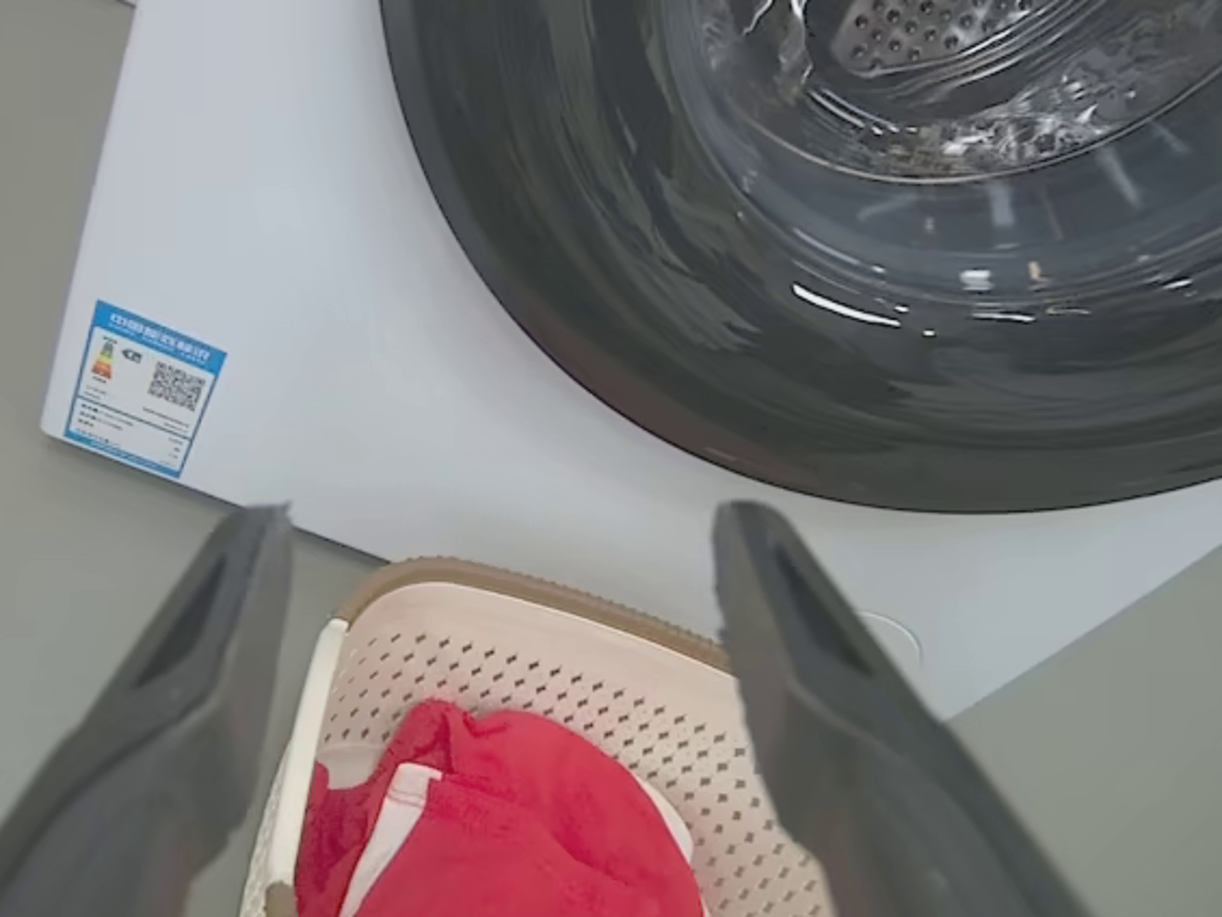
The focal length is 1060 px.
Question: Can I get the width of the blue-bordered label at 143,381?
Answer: Somewhere near 0.072m.

